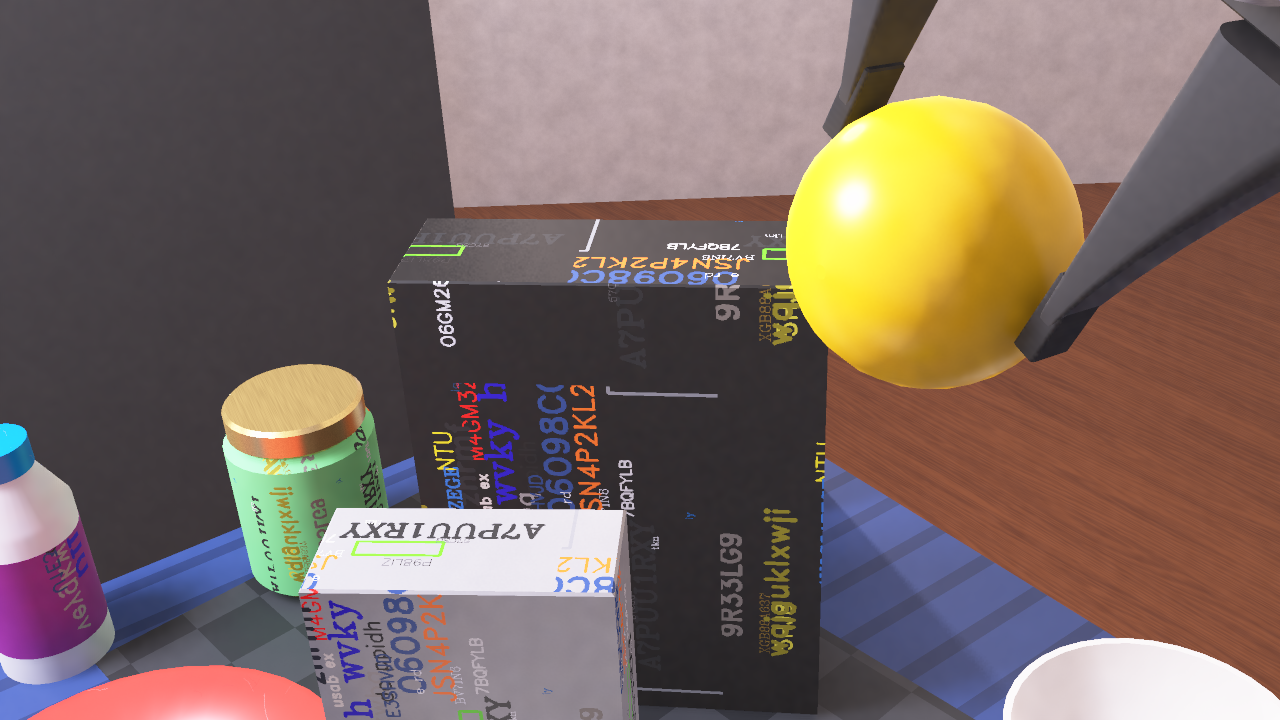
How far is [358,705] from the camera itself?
38.7 cm

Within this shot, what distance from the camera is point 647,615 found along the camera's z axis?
55.8cm

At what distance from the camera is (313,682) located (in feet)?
1.990

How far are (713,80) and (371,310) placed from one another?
2364 mm

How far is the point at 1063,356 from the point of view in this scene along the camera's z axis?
105.05 inches

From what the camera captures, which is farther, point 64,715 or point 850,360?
point 64,715

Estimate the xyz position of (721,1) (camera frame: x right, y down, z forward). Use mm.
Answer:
(193, -850, 3191)

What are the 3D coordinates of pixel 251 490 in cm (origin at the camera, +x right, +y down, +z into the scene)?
(-18.0, 6.1, 62.5)

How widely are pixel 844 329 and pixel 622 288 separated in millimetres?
196

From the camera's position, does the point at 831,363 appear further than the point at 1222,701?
Yes

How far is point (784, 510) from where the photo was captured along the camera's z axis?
523 millimetres

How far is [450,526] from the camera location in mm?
390

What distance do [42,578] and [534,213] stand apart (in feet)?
9.358

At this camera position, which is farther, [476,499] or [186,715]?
[186,715]

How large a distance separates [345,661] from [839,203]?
0.641 feet

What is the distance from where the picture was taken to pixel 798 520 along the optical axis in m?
0.525

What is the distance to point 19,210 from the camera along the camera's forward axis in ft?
2.816
